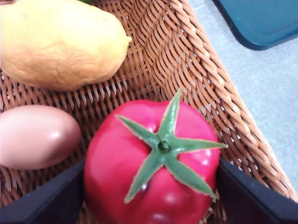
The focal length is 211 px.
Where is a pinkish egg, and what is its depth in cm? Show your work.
Pixel: (38, 135)
Edges: (40, 104), (40, 168)
Apparent size = 168 - 104 = 64 px
Physical size ≈ 4.3 cm
Depth = focal length · physical size / apparent size = 211 · 4.3 / 64 = 14.2 cm
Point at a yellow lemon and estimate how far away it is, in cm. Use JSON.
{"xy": [61, 42], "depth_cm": 13.5}
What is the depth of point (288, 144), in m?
0.192
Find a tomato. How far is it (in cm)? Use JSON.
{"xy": [154, 163], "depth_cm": 9.2}
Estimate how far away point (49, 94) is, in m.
0.182
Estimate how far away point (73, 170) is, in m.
0.106
